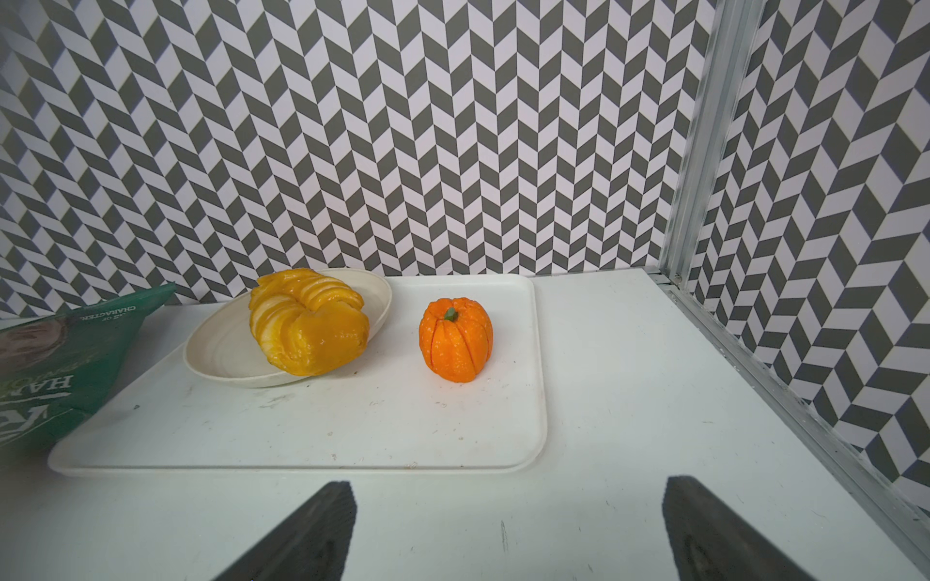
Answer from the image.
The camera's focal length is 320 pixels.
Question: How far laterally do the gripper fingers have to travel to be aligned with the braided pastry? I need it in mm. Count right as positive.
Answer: -152

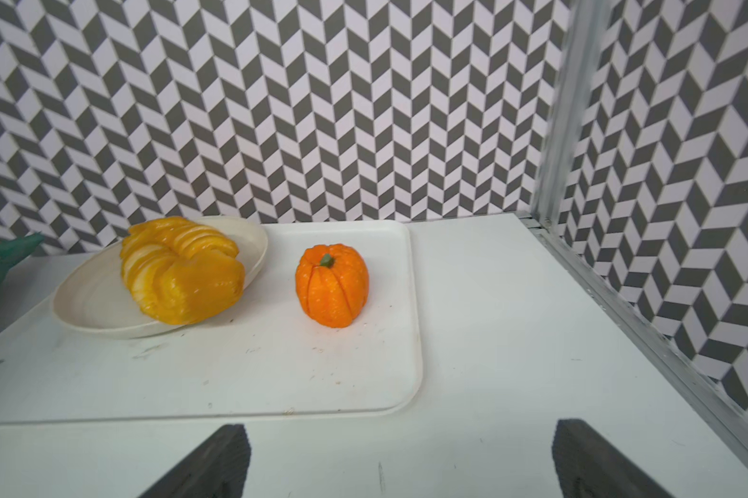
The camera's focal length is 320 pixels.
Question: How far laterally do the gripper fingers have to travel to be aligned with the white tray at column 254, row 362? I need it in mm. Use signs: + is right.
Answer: -106

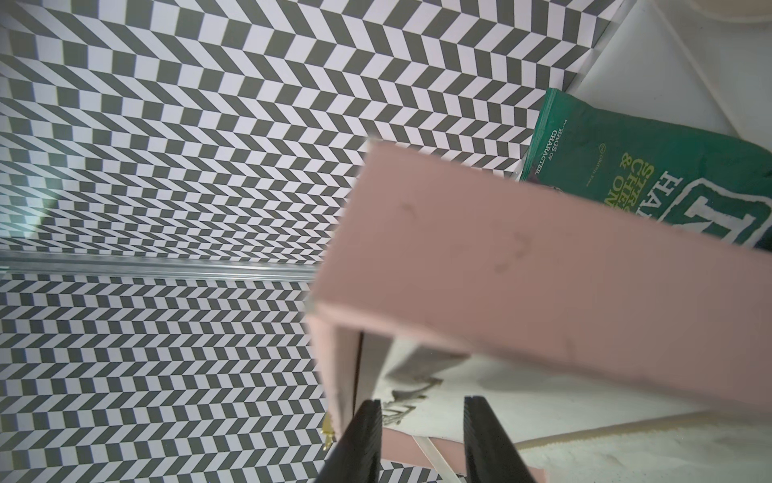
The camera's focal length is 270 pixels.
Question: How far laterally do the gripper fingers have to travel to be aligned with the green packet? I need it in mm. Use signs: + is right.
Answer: 188

